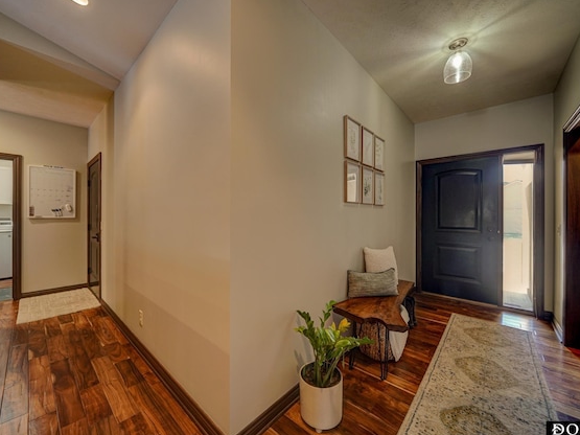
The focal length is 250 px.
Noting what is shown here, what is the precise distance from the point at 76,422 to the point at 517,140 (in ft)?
16.1

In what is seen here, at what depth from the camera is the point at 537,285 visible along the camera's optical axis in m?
3.00

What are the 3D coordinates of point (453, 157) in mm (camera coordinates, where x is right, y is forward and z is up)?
(2286, 3559, 844)

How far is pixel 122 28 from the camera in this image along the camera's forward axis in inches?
78.3

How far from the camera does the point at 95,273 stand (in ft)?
12.2

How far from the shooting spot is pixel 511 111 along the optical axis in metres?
3.18

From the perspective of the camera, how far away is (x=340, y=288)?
6.97 feet

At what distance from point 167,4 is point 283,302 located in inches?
85.5

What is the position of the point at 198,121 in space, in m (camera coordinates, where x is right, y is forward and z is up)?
(-0.56, 1.54, 0.59)

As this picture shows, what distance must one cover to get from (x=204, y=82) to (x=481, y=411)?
261 centimetres

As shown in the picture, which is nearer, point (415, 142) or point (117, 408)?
point (117, 408)

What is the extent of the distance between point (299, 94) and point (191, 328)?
5.50 feet

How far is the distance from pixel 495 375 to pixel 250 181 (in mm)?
2315

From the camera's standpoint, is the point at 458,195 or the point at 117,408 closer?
the point at 117,408

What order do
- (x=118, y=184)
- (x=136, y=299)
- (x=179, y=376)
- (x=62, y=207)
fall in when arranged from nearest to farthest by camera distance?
(x=179, y=376) < (x=136, y=299) < (x=118, y=184) < (x=62, y=207)

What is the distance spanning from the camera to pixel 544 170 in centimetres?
295

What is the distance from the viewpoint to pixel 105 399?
1647 millimetres

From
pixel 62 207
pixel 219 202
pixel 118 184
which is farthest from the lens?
pixel 62 207

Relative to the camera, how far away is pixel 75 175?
4006 mm

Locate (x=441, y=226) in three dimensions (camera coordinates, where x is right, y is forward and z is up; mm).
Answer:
(2225, 3723, -130)

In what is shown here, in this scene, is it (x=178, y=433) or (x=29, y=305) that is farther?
(x=29, y=305)

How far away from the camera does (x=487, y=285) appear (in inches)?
133

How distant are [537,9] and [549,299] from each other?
9.64ft
